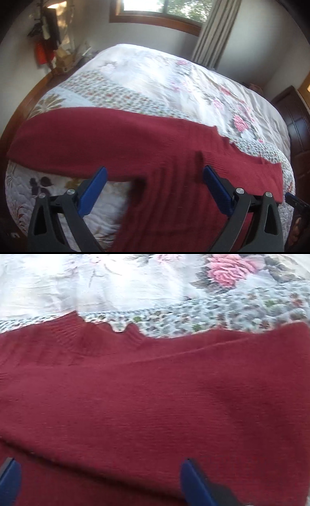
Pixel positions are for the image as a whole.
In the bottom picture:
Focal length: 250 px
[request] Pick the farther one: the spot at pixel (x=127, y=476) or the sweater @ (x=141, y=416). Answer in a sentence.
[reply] The sweater @ (x=141, y=416) is deeper.
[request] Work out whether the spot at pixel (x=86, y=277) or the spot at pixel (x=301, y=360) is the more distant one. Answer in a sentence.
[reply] It's the spot at pixel (x=86, y=277).
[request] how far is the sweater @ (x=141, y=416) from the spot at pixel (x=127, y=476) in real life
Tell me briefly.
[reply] About 4.9 centimetres, straight-line.
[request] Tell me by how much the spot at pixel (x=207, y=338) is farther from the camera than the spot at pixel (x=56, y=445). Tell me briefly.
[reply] Looks like 9.2 centimetres.
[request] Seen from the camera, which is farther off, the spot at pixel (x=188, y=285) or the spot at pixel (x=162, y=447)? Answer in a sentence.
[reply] It's the spot at pixel (x=188, y=285).
